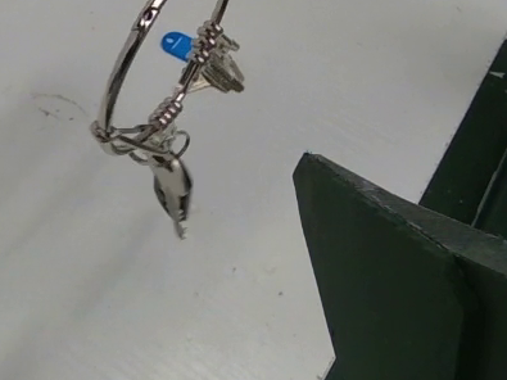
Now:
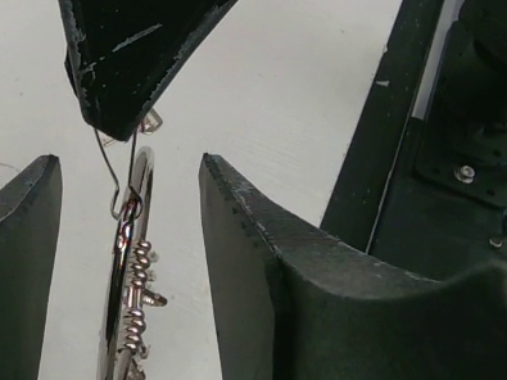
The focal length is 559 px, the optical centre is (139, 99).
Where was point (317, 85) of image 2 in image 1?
[423, 64]
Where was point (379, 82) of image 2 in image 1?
[494, 73]
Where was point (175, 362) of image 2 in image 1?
[228, 341]
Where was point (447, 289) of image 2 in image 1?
on the gripper
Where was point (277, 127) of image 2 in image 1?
[373, 104]
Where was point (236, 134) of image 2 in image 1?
[325, 104]
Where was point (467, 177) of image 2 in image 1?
out of view
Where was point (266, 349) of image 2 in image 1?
on the gripper
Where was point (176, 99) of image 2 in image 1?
[261, 57]
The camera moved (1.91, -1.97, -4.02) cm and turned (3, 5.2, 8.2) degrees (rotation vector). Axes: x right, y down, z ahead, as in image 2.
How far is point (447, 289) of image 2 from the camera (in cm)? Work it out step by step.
Same point in image 1: it moves with the camera, so can't triangulate
Depth by eye ≈ 3.8 cm
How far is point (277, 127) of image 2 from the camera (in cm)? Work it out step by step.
Same point in image 1: (373, 104)
Lens distortion: small
With the camera's turn undone = (373, 104) rotated by (-3, -5.2, -8.2) degrees = (316, 104)
Disparity in x = 316 - 277 = 39 px
Pixels from centre = 316 - 139 = 177 px
Depth = (focal length · move right - pixels from centre · move ahead) / disparity = (559 · 1.91 - 177 · (-4.02)) / 39 = (1067.69 - (-711.54)) / 39 = 1779.23 / 39 = 45.6 cm
